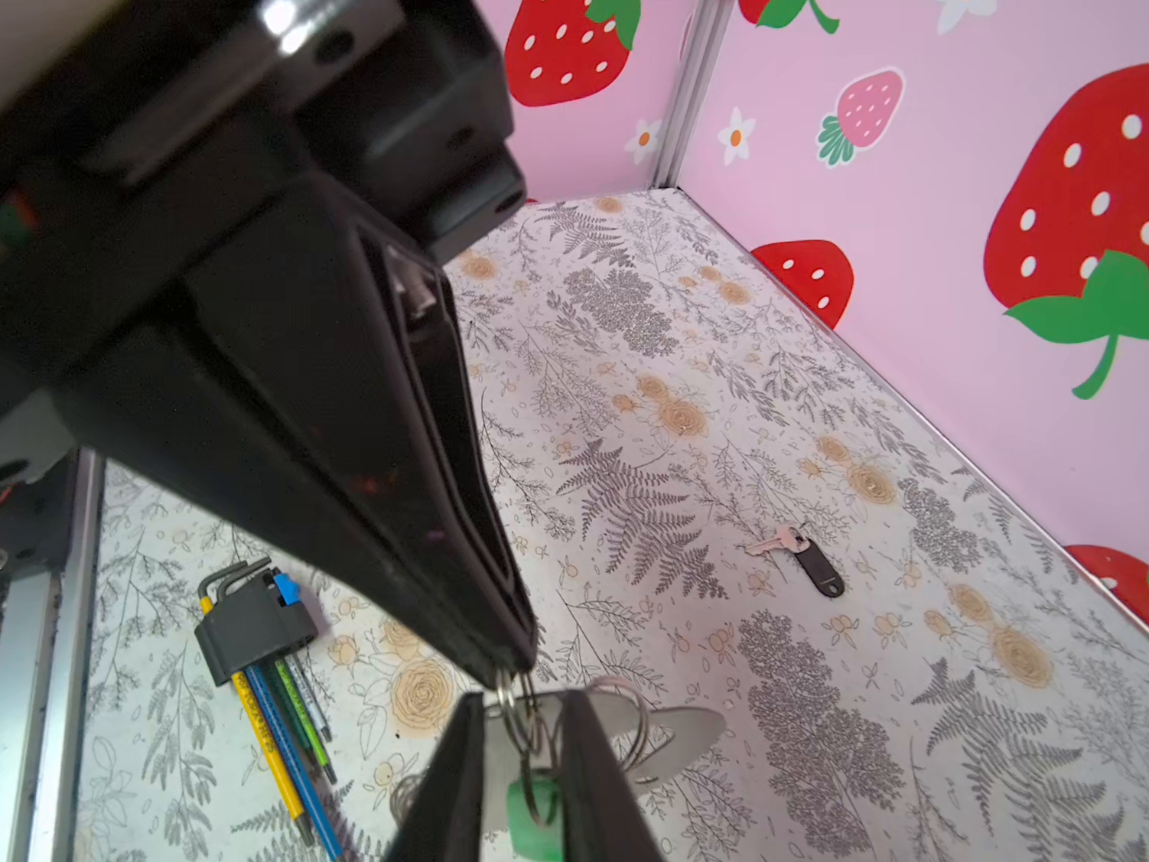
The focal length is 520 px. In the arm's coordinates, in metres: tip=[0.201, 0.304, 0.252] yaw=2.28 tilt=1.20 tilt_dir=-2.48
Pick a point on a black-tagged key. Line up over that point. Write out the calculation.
Black-tagged key: at (818, 567)
Spot straight below the gripper: (516, 724)
Offset right in the picture: about 0.267 m
Offset up in the picture: about 0.165 m
Picture right, in the arm's axes = (cos(yaw), sin(yaw)) = (cos(2.28), sin(2.28)) = (-0.651, 0.759)
Picture up, in the arm's axes = (-sin(yaw), cos(yaw)) = (-0.759, -0.651)
Move = offset right * picture right + offset up * picture up = 0.267 * (-0.651, 0.759) + 0.165 * (-0.759, -0.651) = (-0.299, 0.095) m
New position = tip + move = (0.201, 0.304) + (-0.299, 0.095) = (-0.098, 0.399) m
Length of the move = sqrt((-0.299)^2 + 0.095^2) = 0.314 m
Already lined up (within 0.02 m)? 0.314 >= 0.02, so no
